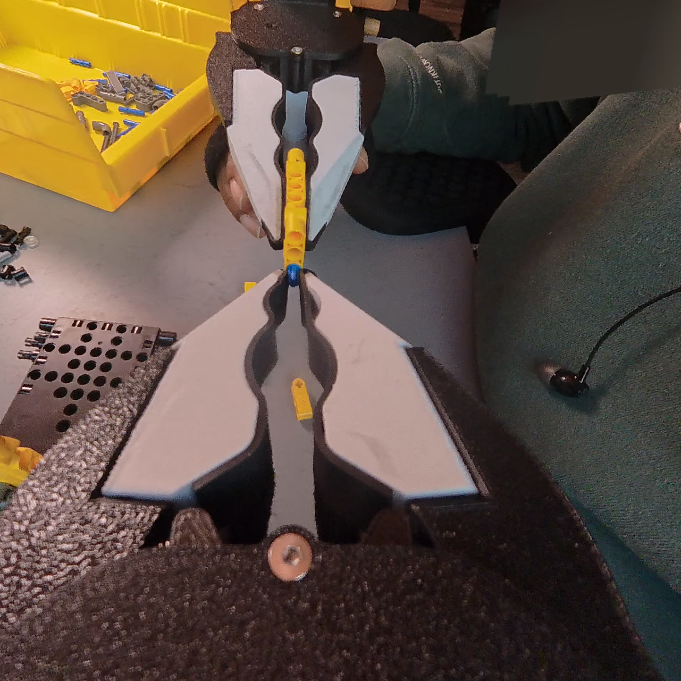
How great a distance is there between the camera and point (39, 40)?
357 mm

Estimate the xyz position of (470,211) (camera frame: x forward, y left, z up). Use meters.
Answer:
(0.335, -0.108, 0.113)

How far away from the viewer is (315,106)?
18.0 centimetres

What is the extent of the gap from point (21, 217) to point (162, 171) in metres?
0.113

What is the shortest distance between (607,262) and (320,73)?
0.172m

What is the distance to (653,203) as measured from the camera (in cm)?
18.0

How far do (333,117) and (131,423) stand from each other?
0.165 meters

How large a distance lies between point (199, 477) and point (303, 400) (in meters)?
0.154

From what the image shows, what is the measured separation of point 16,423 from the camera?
0.163 metres

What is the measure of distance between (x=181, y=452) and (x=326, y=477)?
2.9 centimetres

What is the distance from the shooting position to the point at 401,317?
276 millimetres

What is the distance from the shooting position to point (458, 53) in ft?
1.025

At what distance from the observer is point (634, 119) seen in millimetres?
209

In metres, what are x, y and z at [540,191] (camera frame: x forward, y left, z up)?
(0.253, -0.125, 0.097)

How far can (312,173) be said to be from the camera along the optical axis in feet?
0.537

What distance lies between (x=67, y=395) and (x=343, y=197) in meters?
0.251

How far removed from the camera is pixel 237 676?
0.043 metres

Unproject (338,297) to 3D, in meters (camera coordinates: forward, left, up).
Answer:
(0.117, 0.002, 0.014)
